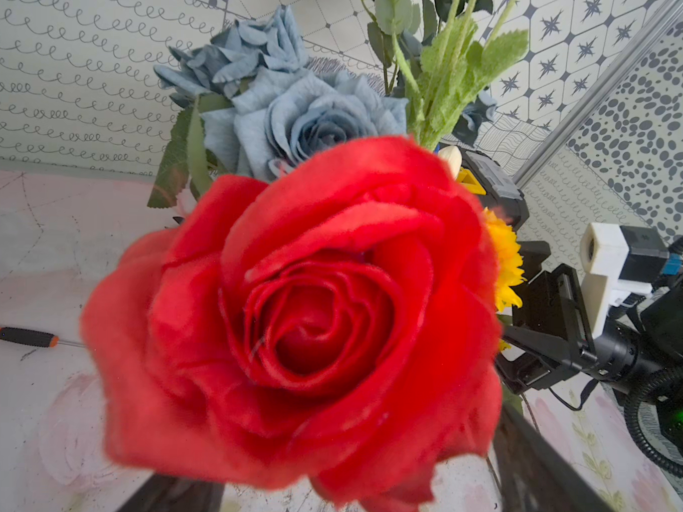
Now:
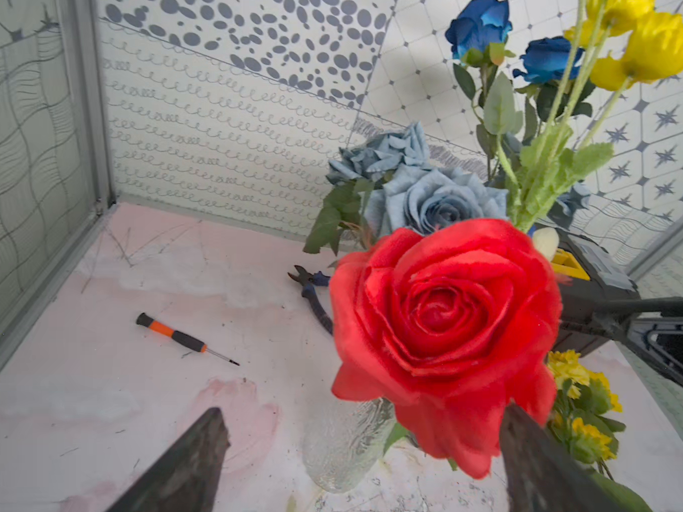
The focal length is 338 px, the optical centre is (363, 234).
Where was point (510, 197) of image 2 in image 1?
[412, 110]
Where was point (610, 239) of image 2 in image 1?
[501, 152]
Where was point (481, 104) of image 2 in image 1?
out of view
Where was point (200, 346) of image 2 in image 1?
[48, 340]
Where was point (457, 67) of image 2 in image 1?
out of view
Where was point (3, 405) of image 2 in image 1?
out of view
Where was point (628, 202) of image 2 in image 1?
[516, 115]
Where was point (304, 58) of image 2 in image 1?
out of view
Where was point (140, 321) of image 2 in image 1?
out of view
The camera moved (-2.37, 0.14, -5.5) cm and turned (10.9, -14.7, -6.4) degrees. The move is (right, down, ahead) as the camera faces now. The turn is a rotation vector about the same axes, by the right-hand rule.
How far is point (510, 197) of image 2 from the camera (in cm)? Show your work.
In image 1: (412, 110)
Lens distortion: small, but non-square pixels can throw off triangulation
Estimated depth: about 25.1 cm
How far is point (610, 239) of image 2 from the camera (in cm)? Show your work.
In image 1: (501, 152)
Lens distortion: small
Corrected for the turn = (501, 152) rotated by (-10.9, 14.7, 6.4) degrees = (618, 234)
Parallax in x = 618 - 610 = 8 px, too small to triangulate
Estimated depth: about 81.2 cm
